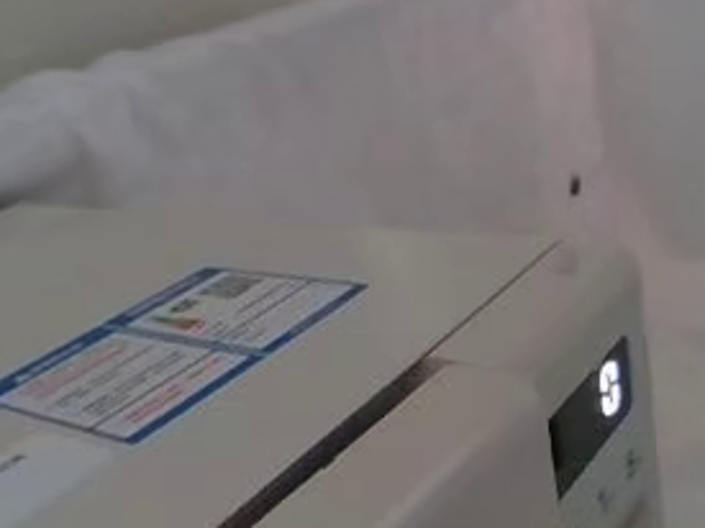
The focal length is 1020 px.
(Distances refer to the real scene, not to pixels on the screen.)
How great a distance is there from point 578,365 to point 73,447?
12.5 centimetres

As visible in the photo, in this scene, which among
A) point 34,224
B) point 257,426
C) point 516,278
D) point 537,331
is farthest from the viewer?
point 34,224

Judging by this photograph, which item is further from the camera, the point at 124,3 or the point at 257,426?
the point at 124,3

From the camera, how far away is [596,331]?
0.879 ft

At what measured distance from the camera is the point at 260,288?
0.300 m

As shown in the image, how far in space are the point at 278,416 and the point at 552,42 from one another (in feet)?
2.406

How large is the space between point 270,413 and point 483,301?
7.0 centimetres

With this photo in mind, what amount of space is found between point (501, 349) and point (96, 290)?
0.145m

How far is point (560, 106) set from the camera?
2.990 ft

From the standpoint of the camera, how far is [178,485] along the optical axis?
20.2 centimetres

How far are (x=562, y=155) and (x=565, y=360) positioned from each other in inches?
27.25

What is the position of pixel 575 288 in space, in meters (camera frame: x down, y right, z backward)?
(0.006, 0.058, -0.266)

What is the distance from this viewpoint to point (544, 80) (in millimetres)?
888

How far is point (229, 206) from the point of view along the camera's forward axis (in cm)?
58.3

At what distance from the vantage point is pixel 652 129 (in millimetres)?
963

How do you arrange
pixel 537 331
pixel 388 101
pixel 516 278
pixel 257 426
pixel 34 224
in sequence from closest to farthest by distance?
1. pixel 257 426
2. pixel 537 331
3. pixel 516 278
4. pixel 34 224
5. pixel 388 101

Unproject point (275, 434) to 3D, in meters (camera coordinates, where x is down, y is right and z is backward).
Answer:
(0.036, -0.016, -0.215)

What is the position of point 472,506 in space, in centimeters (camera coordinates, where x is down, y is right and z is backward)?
(4.9, 2.4, -20.8)

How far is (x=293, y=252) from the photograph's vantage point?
1.066 ft

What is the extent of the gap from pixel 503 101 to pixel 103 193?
43.0 cm

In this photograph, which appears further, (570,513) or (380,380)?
(570,513)

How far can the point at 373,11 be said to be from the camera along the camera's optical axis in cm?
69.6
